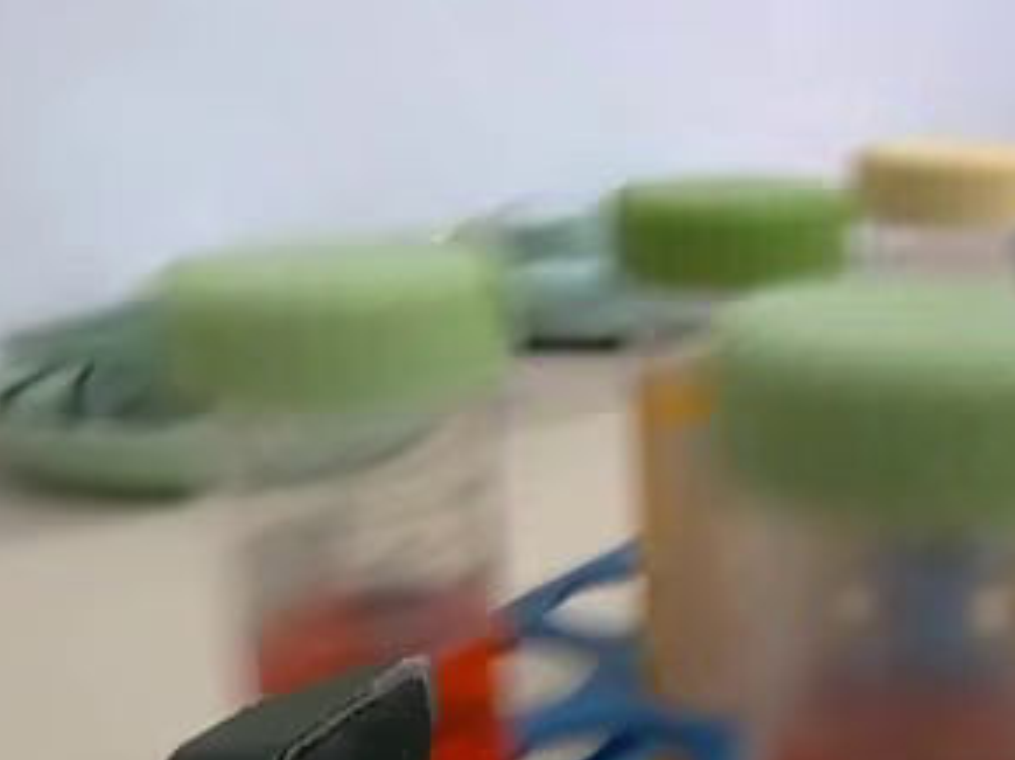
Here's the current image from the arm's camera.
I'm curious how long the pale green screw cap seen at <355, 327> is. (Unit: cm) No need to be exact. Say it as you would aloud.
three centimetres
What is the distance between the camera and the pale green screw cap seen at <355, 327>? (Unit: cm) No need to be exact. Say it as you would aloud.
twelve centimetres
